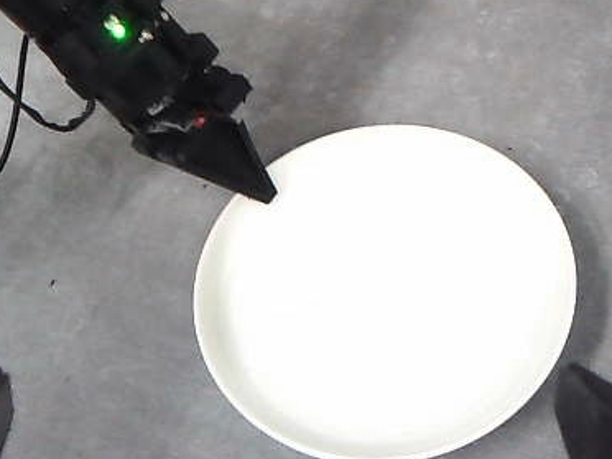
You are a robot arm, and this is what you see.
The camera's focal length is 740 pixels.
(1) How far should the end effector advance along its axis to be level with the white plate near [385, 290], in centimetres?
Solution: Close to 28.4 cm.
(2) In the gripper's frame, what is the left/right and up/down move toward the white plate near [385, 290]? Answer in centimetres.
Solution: The gripper should go 6.0 cm right and 12.8 cm down.
